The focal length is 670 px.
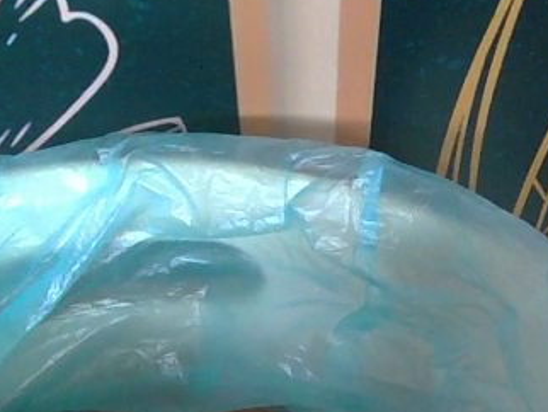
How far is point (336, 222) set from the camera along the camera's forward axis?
0.521ft

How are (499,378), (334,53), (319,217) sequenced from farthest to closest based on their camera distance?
(334,53), (319,217), (499,378)

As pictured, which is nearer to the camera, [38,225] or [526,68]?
[38,225]

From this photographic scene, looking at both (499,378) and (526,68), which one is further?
(526,68)

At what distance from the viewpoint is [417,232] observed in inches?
5.85

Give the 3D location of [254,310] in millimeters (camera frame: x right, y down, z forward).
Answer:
(-5, 29, 187)

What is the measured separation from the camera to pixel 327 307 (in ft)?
0.569

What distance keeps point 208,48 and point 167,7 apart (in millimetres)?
16

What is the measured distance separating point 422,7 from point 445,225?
7.9 centimetres

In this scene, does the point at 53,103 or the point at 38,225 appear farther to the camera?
the point at 53,103

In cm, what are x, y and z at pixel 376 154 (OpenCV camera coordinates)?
(2.6, -1.3, 16.7)

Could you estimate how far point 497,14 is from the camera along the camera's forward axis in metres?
0.197

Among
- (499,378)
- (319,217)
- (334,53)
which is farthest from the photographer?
(334,53)

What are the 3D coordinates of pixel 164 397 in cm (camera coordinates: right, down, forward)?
(-3.3, 5.8, 20.3)

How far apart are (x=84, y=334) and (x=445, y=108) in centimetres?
13.1

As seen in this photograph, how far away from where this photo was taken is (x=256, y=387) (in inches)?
7.77

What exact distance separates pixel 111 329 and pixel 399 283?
0.085 meters

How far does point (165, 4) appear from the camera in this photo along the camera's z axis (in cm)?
19.3

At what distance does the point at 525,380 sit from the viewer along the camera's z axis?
0.135 meters

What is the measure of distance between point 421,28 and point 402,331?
0.093 m

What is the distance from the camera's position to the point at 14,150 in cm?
22.5

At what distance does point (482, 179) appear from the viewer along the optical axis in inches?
9.49

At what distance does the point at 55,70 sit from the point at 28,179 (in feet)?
0.154
